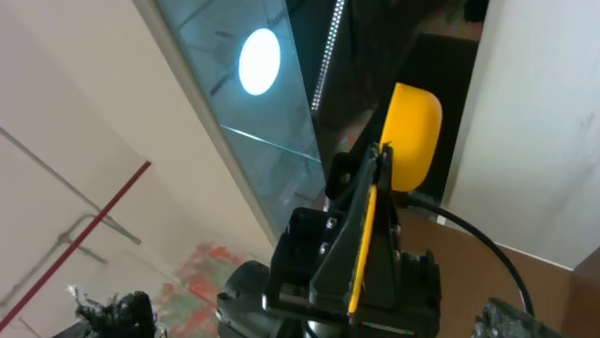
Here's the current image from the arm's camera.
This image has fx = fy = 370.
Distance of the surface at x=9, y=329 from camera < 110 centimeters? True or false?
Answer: False
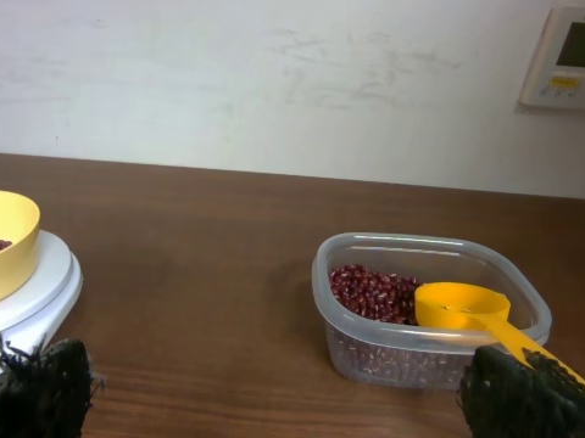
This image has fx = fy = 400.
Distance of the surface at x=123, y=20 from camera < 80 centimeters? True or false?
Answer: True
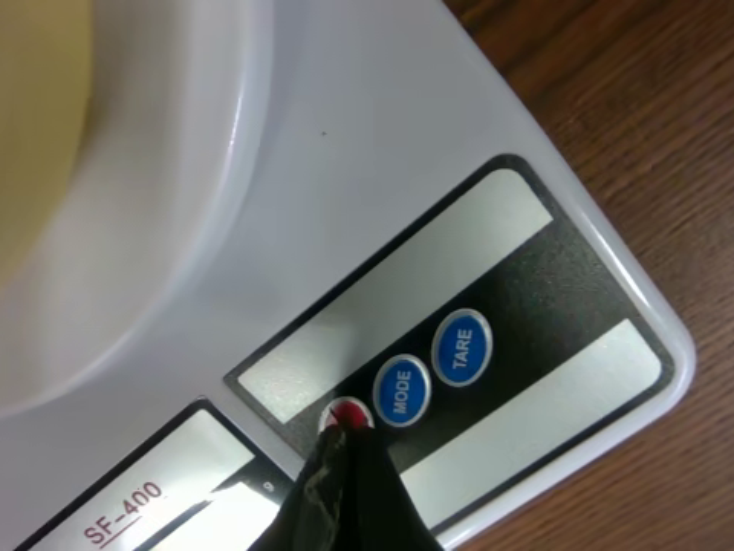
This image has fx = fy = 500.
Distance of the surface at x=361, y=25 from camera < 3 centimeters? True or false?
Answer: False
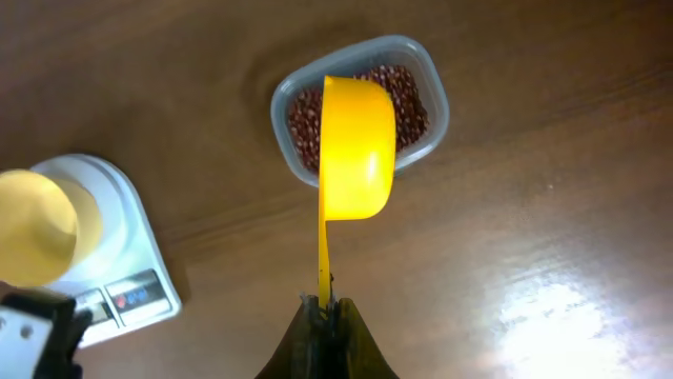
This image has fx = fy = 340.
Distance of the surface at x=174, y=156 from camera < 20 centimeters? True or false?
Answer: False
